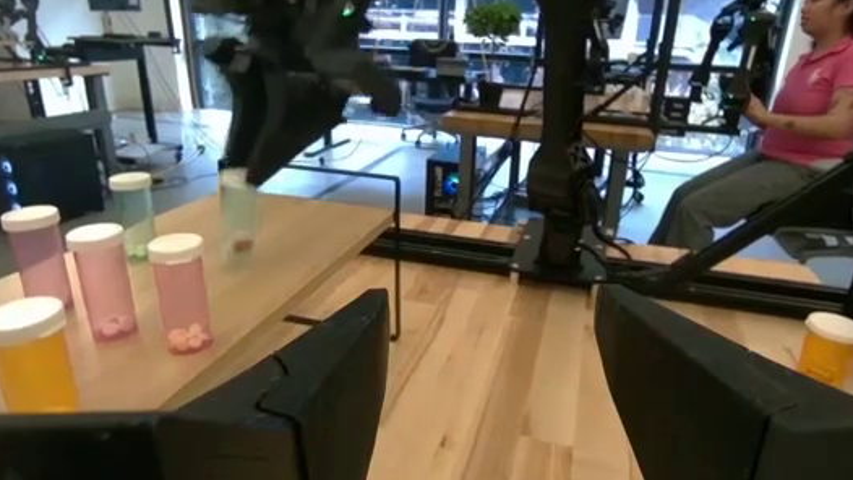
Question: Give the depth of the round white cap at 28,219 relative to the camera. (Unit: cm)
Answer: 30 cm

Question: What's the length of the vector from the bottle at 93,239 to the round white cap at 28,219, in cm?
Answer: 5 cm

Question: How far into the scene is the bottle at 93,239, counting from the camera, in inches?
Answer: 11 in

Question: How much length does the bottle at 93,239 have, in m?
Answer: 0.07 m

